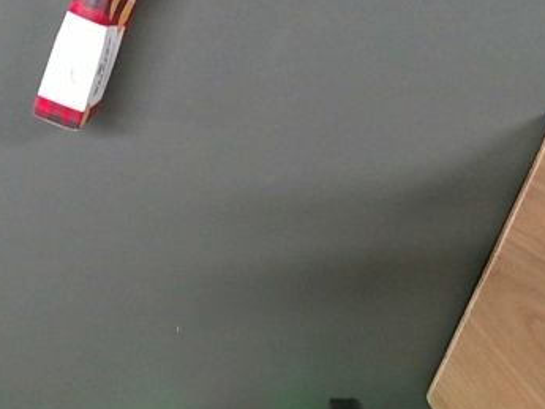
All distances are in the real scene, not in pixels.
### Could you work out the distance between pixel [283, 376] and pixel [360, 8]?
about 40.9 centimeters

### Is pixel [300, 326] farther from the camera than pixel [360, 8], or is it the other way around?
pixel [300, 326]

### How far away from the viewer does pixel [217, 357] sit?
about 69.7 centimeters

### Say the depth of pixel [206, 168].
about 62.7 centimeters

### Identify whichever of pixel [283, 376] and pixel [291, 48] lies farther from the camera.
pixel [283, 376]

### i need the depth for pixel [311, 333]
about 70.2 centimeters

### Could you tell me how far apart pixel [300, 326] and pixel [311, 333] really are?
about 1.6 centimeters

